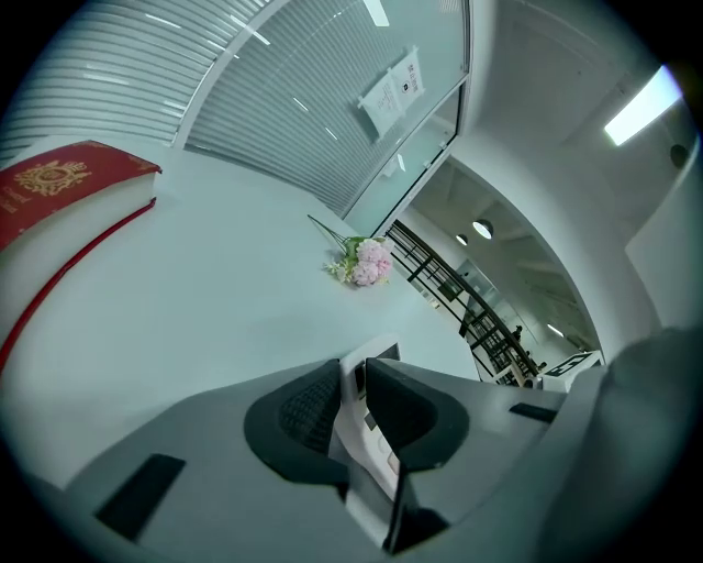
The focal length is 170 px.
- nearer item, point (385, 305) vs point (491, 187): Point (385, 305)
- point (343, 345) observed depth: 185 mm
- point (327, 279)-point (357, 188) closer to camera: Point (327, 279)
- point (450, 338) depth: 474 mm
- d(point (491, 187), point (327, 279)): 2570 mm
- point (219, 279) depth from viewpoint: 141 mm
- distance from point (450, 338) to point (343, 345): 452 mm
